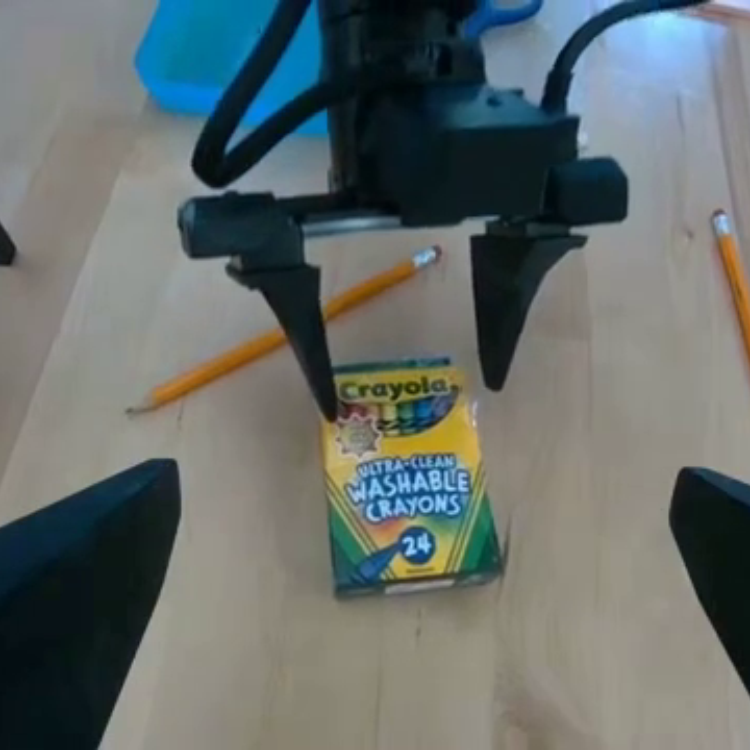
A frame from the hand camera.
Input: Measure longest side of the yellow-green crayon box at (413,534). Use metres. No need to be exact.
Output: around 0.11 m
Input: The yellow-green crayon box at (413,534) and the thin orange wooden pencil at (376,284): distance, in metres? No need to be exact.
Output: around 0.15 m
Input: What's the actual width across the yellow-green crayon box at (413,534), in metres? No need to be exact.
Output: around 0.07 m
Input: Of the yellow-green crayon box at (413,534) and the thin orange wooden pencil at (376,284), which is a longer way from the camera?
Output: the thin orange wooden pencil
